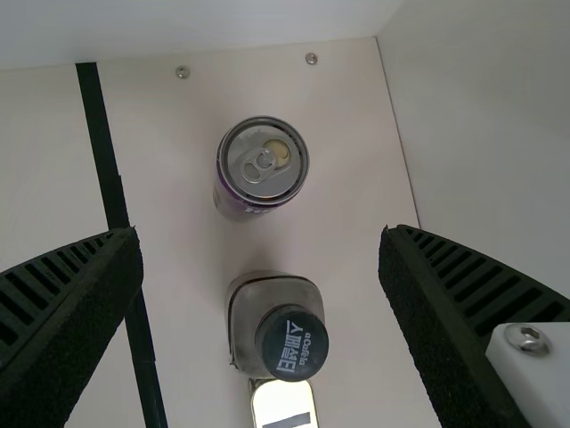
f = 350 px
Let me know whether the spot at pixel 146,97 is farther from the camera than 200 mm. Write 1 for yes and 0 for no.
1
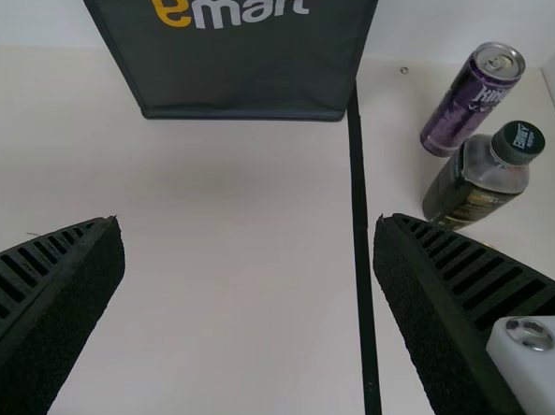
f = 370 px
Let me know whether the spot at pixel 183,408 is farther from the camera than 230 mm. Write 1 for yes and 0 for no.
1
